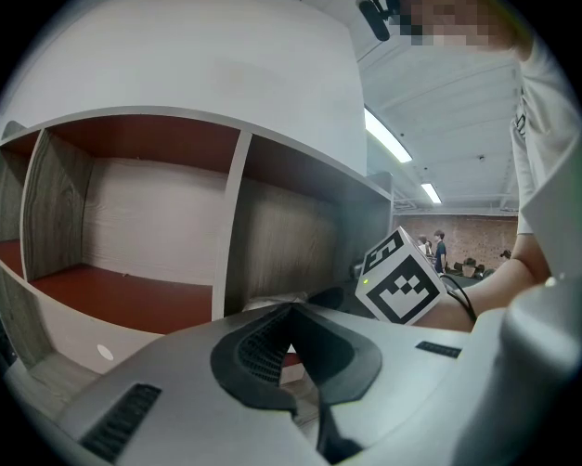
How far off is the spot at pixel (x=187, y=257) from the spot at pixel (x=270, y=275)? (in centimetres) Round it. approximately 16 cm
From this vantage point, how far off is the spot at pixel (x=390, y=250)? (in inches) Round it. approximately 5 in
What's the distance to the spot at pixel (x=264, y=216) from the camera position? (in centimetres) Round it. approximately 26 cm
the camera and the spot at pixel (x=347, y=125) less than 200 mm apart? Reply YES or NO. NO
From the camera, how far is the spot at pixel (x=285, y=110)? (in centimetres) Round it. approximately 26 cm
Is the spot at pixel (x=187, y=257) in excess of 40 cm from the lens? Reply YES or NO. NO
